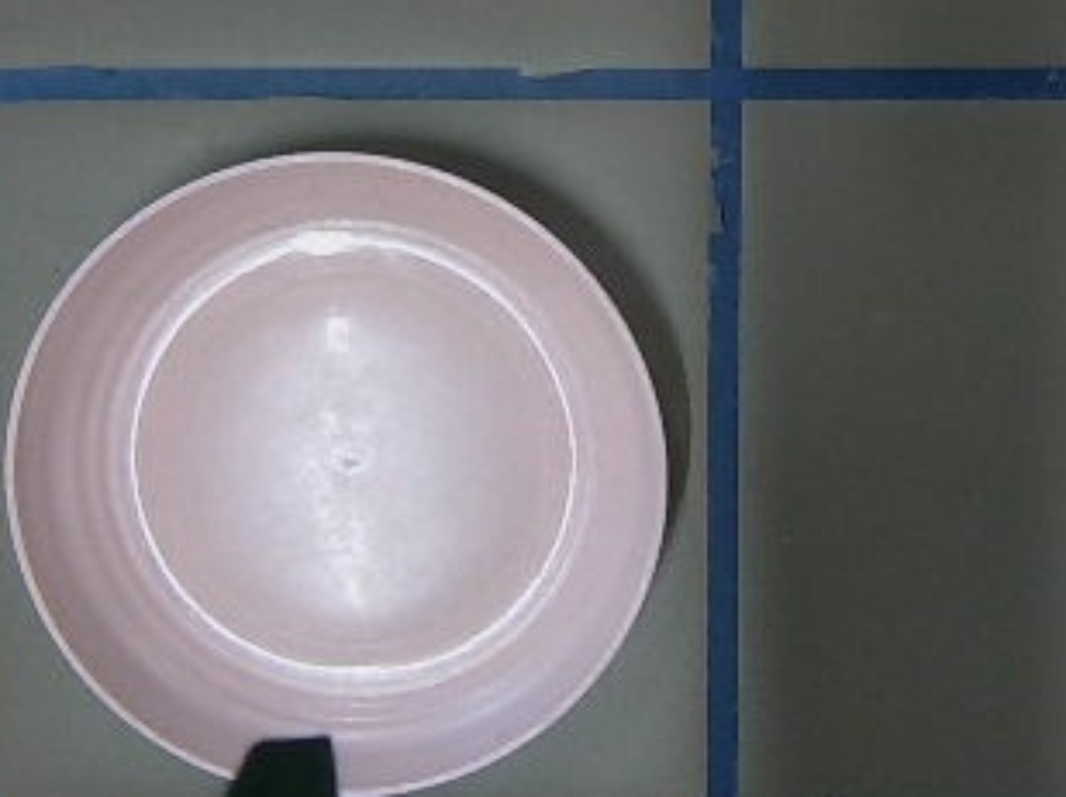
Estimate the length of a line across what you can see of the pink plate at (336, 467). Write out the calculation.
Actual size ≈ 20.8 cm
Edge pixels: (12, 411), (663, 531)
Apparent size = √((663 − 12)² + (531 − 411)²) = 662 px
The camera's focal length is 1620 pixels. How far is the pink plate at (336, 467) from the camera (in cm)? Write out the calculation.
Depth = focal length × actual size ÷ apparent size = 1620 × 20.8 ÷ 662 = 50.9 cm
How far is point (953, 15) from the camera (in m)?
0.51
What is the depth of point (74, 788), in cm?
53.7
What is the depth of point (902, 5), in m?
0.50
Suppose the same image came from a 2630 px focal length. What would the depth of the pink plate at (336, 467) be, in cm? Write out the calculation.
Depth = focal length × actual size ÷ apparent size = 2630 × 20.8 ÷ 662 = 82.6 cm
